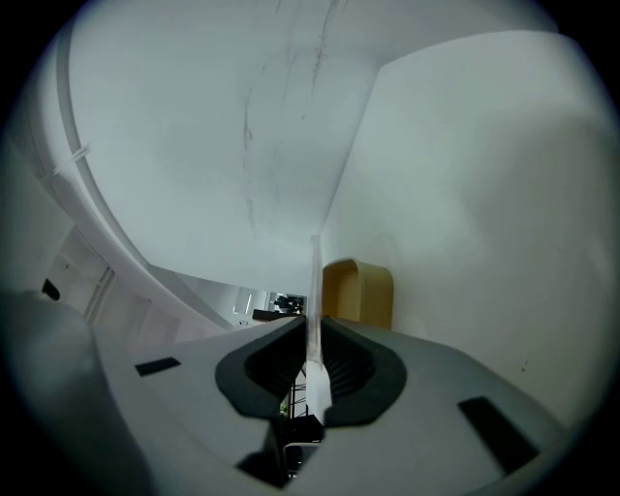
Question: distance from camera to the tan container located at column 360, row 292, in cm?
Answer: Roughly 12.9 centimeters

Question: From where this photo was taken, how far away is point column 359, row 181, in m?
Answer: Roughly 0.276 meters

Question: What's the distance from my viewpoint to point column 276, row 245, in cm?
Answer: Roughly 65.2 centimeters

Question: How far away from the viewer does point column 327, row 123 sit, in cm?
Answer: Roughly 29.5 centimeters

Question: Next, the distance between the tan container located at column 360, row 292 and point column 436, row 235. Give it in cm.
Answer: Roughly 8.4 centimeters

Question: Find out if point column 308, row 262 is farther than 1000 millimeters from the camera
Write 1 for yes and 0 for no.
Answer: 0

